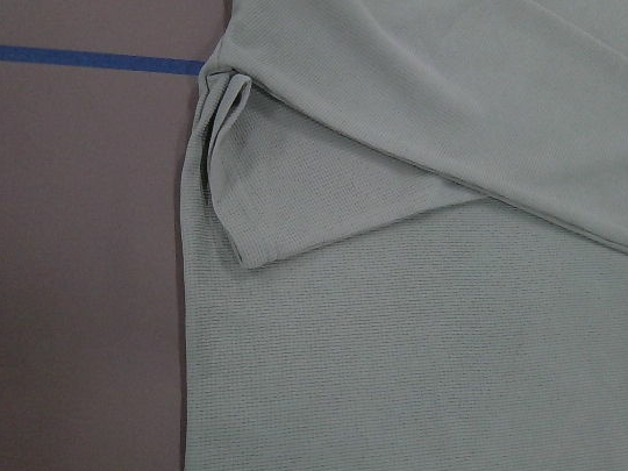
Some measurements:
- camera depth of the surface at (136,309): 297 mm
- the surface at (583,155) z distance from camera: 370 mm
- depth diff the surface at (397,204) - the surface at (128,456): 63 mm
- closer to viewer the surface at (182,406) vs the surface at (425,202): The surface at (182,406)
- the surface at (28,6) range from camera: 331 mm
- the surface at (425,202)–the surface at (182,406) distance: 188 mm
